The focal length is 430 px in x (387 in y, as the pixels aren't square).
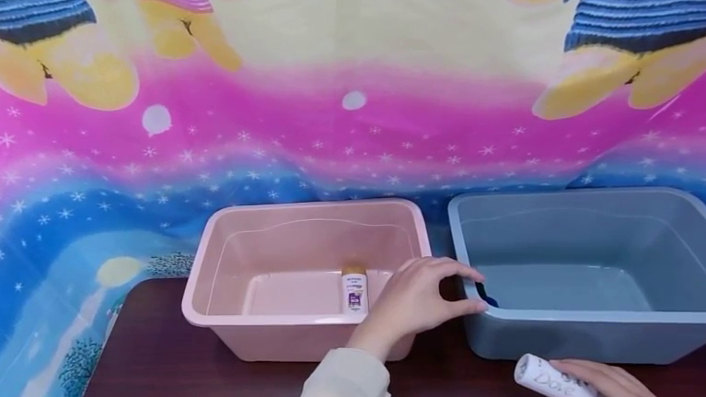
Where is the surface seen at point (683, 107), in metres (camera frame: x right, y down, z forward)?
(0.393, -0.121, 0.573)

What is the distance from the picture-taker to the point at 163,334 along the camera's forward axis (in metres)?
0.692

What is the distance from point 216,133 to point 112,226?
255 mm

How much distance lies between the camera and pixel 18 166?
0.514 meters

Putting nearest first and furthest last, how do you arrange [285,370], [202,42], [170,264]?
[202,42] < [285,370] < [170,264]

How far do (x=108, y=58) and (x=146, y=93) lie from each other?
6.0 centimetres

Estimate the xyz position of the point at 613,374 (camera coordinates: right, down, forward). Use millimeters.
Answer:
(246, 188, 441)

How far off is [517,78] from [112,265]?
2.212 ft

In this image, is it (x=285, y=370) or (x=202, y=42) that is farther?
(x=285, y=370)

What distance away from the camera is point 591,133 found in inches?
21.00

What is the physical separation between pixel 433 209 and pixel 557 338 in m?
0.251

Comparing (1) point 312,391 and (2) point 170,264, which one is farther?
(2) point 170,264

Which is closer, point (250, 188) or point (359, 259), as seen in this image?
point (250, 188)

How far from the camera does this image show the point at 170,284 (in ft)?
2.481

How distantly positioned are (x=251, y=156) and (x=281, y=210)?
0.103 meters

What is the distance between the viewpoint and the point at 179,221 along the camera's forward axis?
2.089 ft

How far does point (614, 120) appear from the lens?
1.691 feet

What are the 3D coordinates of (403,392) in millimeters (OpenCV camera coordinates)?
(69, 301, 608)

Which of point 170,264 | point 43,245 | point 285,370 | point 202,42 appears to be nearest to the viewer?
point 202,42

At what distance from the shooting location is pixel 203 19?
0.423 m

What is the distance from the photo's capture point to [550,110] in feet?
1.581

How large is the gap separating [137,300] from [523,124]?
68.1cm

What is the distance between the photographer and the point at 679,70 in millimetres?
461
